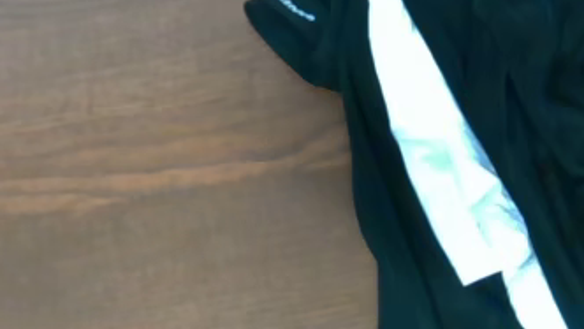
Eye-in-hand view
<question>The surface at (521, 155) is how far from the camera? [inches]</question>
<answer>16 in.</answer>
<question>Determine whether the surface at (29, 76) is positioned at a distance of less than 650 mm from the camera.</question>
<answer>Yes.</answer>
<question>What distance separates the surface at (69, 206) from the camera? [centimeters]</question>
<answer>45 cm.</answer>
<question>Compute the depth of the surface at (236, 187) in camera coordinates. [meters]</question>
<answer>0.45 m.</answer>
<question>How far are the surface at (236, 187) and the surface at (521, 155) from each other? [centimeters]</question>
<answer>21 cm.</answer>
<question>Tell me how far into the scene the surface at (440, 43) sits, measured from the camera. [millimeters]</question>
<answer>458 mm.</answer>
